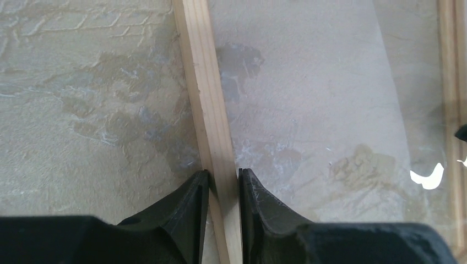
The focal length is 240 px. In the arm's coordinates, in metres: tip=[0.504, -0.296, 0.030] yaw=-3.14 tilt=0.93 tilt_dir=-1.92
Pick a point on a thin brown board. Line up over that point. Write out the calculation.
Thin brown board: at (208, 76)
Going straight down, the gripper lands at: (224, 174)
Offset right in the picture ~ -0.014 m
Offset up in the picture ~ 0.058 m
Picture right, in the arm's axes = (cos(yaw), sin(yaw)) = (cos(-3.14), sin(-3.14)) = (-1.000, -0.002)
Picture up, in the arm's axes = (-sin(yaw), cos(yaw)) = (0.002, -1.000)
Move = offset right * picture right + offset up * picture up = -0.014 * (-1.000, -0.002) + 0.058 * (0.002, -1.000) = (0.014, -0.058) m
Goal = tip + move = (0.504, -0.296) + (0.014, -0.058) = (0.518, -0.354) m
Distance to move = sqrt(0.014**2 + (-0.058)**2) = 0.060 m
Lined up already (within 0.02 m)? 0.060 >= 0.02, so no
